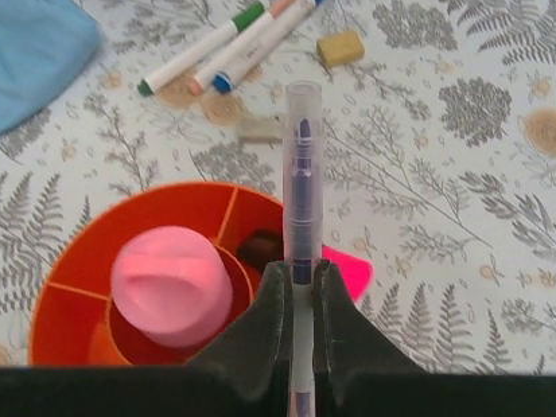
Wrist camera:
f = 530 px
### Please give distance of the spot at column 242, row 154 from the spot at column 407, row 20. Report lengths in inches. Just the number.
7.2

### Does the spot at column 242, row 154 lie farther from the camera than the spot at column 82, row 412? Write 1 for yes and 0 for no.
1

### the camera and the spot at column 20, row 28 more than 25 inches apart? Write 1 for yes and 0 for no.
0

